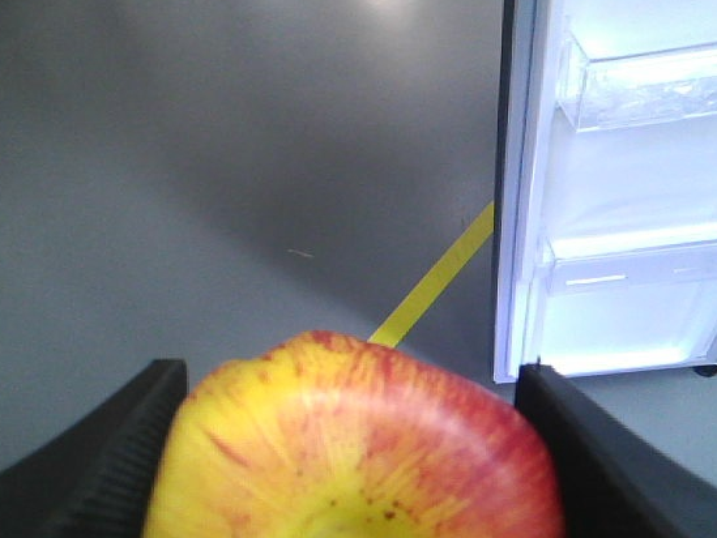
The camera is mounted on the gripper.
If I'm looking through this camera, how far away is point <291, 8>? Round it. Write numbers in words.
Two hundred twenty-seven centimetres
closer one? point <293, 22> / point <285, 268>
Point <285, 268>
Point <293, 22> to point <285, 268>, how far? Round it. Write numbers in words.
One hundred eleven centimetres
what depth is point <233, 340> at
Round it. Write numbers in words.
One hundred forty centimetres
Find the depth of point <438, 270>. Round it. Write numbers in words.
One hundred forty-three centimetres
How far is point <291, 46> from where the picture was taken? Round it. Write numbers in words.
Two hundred twelve centimetres
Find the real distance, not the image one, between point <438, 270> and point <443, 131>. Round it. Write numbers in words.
Forty-nine centimetres
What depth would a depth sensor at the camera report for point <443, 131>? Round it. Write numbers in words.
One hundred seventy-four centimetres
